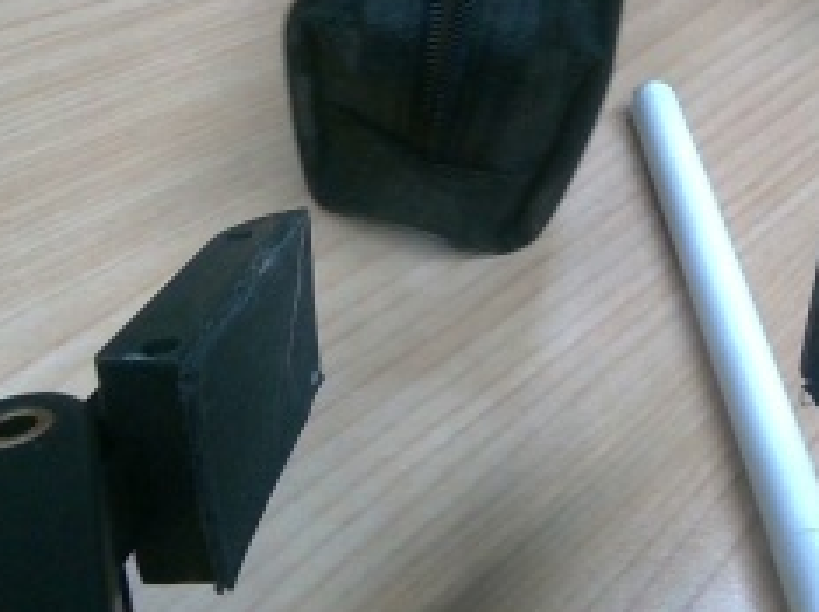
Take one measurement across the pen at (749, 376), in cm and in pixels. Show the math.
Physical size ~ 1.2 cm
Edge pixels: (720, 387), (776, 367)
Apparent size = sqrt((776 - 720)**2 + (387 - 367)**2) = 59 px
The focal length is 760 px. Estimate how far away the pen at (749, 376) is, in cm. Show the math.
Distance from the camera = focal length * physical size / apparent size = 760 * 1.2 / 59 = 15.5 cm
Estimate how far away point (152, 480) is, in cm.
6.8
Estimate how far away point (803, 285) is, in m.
0.19
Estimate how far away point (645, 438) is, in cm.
15.8
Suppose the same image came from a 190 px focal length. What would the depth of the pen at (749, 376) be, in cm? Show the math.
Distance from the camera = focal length * physical size / apparent size = 190 * 1.2 / 59 = 3.9 cm
